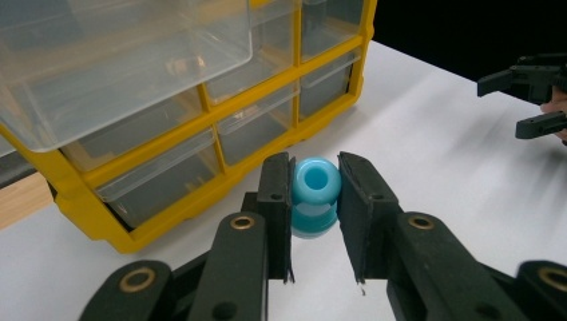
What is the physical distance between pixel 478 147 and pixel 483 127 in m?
0.050

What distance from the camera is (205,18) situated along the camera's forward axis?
132 millimetres

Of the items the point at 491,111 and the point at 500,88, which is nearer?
the point at 500,88

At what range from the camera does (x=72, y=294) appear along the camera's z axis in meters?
0.284

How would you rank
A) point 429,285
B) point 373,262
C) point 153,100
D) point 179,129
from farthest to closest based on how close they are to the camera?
point 179,129 → point 153,100 → point 373,262 → point 429,285

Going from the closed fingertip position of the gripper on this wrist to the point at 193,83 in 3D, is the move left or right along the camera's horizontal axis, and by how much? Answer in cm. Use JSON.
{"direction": "left", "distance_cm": 5.5}

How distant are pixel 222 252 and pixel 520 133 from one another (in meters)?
0.361

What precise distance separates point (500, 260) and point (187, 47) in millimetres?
359

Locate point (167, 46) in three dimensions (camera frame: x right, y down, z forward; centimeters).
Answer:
(-5.1, -5.1, 12.8)

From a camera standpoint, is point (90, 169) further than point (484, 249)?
No

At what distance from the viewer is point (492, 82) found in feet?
1.211

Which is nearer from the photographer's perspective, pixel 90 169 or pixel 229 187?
pixel 90 169

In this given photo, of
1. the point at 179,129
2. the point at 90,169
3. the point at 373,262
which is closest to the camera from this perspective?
the point at 373,262

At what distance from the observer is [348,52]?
0.386m

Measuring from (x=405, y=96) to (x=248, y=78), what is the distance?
1.034 feet

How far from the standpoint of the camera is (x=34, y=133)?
111mm

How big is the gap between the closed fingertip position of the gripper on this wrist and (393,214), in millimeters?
43

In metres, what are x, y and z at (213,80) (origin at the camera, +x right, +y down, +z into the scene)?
(-0.065, -0.074, 0.268)

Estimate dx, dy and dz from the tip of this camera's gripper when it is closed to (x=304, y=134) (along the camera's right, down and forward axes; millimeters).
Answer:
(19, -45, 297)

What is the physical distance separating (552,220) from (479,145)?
4.96 inches

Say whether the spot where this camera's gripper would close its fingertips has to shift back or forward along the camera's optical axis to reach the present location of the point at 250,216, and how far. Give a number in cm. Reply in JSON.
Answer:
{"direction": "back", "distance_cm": 4.0}

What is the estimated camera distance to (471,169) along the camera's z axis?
1.268ft

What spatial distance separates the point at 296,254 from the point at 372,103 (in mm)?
293

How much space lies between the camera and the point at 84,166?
22.6 cm

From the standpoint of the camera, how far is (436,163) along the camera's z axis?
39.3 cm

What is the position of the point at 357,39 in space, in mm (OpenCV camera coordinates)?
(99, -162, 386)

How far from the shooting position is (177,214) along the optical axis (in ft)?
1.041
